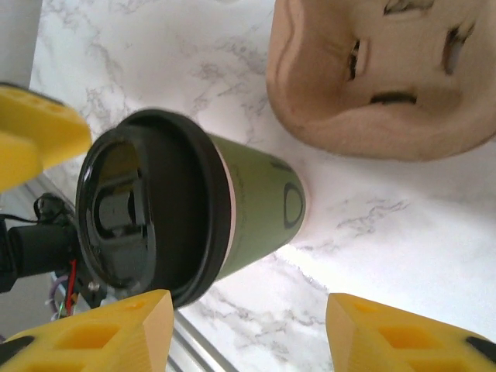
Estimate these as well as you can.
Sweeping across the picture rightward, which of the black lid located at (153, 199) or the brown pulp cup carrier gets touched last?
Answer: The brown pulp cup carrier
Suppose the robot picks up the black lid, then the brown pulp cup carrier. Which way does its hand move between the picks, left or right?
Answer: Right
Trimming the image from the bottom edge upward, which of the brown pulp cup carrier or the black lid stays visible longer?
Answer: The brown pulp cup carrier
